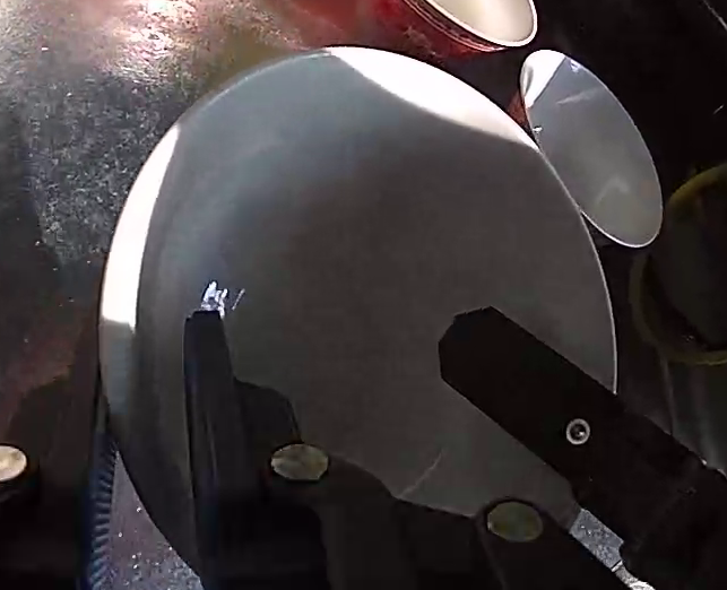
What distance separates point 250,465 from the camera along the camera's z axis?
0.084 metres

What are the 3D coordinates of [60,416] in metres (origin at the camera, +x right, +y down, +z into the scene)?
(-0.042, 0.019, 0.091)

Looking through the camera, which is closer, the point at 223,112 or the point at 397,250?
the point at 223,112

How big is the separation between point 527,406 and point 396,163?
0.193 ft

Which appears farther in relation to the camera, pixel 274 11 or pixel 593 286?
pixel 274 11

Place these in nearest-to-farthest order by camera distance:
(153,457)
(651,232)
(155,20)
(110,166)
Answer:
(153,457)
(110,166)
(155,20)
(651,232)

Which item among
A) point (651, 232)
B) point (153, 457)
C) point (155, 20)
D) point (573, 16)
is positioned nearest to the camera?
point (153, 457)

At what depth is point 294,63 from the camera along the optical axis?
12.2 cm

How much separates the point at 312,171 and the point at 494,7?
0.281m

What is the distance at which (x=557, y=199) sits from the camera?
0.152 meters

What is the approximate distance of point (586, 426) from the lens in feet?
0.423

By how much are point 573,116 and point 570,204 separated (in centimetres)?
24.5

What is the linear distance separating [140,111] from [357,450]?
0.550 feet

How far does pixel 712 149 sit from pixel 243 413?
45.3 cm

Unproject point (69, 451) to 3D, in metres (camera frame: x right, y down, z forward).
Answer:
(-0.035, 0.021, 0.079)

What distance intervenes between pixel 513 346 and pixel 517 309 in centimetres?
1.6

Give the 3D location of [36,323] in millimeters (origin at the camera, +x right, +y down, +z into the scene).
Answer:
(-101, 12, 202)

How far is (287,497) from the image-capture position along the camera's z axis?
0.079 m

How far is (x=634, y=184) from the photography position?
14.39 inches

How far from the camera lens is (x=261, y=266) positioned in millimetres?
144

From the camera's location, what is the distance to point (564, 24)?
0.466 metres

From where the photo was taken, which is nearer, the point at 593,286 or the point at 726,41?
the point at 593,286

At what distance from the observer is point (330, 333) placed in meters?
0.155
